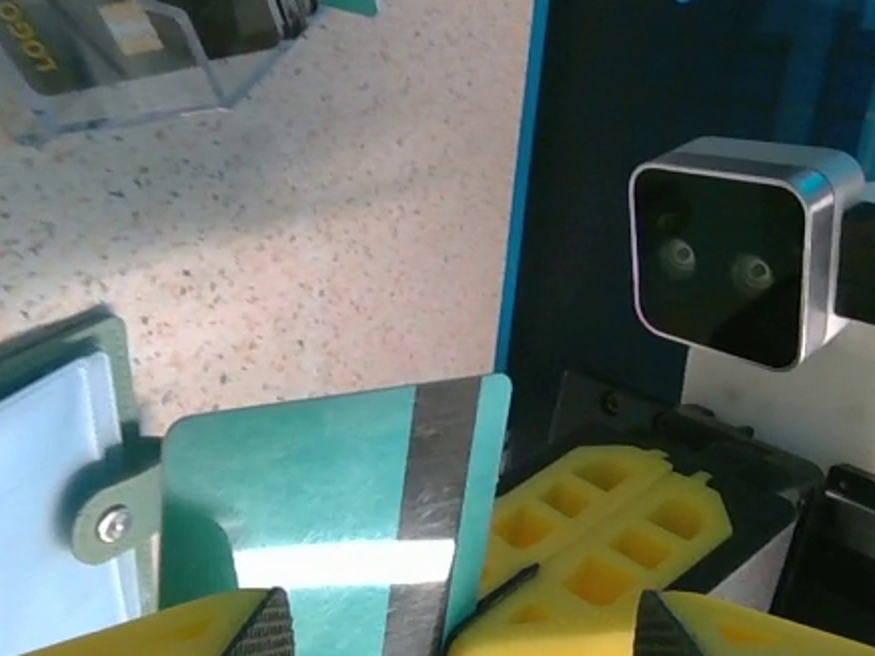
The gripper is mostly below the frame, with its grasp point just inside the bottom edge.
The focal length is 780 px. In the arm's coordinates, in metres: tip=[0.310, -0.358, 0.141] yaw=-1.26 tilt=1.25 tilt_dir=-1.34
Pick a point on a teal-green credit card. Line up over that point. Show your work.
Teal-green credit card: at (313, 565)
Where the gripper would land: (272, 574)
Error right in the image ~ 0.004 m
Error up in the image ~ -0.002 m
Image right, in the arm's axes = (cos(yaw), sin(yaw)) = (cos(-1.26), sin(-1.26)) = (0.306, -0.952)
Image up, in the arm's axes = (-sin(yaw), cos(yaw)) = (0.952, 0.306)
Move = error right * image right + error up * image up = 0.004 * (0.306, -0.952) + (-0.002) * (0.952, 0.306) = (-0.001, -0.004) m
Goal = tip + move = (0.310, -0.358) + (-0.001, -0.004) = (0.309, -0.362) m
Distance to move = sqrt((-0.001)**2 + (-0.004)**2) = 0.004 m
Lined up to begin with (within 0.02 m)? 0.004 < 0.02, so yes
